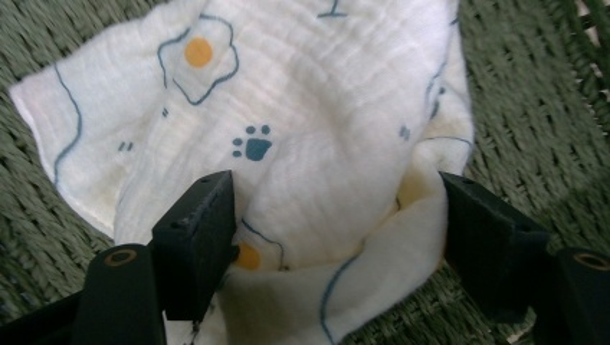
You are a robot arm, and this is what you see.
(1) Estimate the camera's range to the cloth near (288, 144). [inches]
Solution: 4.1 inches
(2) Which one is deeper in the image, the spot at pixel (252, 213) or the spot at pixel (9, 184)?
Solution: the spot at pixel (9, 184)
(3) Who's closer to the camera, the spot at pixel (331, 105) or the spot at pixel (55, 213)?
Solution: the spot at pixel (331, 105)
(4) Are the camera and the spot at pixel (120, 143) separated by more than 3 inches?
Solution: yes
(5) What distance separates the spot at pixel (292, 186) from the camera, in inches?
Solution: 3.9 inches
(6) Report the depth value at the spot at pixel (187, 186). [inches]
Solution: 4.1 inches
